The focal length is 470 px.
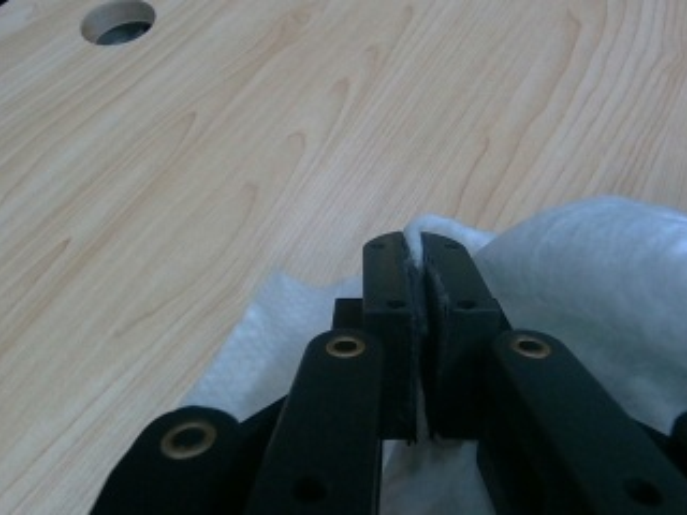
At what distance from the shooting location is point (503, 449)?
0.225 ft

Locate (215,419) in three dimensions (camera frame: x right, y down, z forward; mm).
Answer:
(-17, 22, 63)

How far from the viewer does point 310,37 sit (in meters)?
0.304

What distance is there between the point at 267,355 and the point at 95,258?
103 millimetres

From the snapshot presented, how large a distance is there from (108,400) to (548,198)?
0.225 metres

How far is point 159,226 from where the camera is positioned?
0.239 metres

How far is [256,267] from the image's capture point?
22.4 centimetres

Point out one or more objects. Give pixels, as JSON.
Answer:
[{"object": "white wipe", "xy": [645, 290]}]

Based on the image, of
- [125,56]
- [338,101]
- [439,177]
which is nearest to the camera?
[439,177]

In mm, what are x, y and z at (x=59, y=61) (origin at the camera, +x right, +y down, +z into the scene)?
(-182, -126, 306)

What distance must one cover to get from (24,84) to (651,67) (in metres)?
0.388

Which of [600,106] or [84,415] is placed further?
[600,106]

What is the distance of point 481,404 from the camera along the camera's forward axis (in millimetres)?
77

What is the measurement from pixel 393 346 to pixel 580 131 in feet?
0.755

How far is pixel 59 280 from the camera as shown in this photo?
0.228 m

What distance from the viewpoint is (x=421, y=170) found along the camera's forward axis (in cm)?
24.7

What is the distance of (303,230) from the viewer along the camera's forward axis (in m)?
0.232
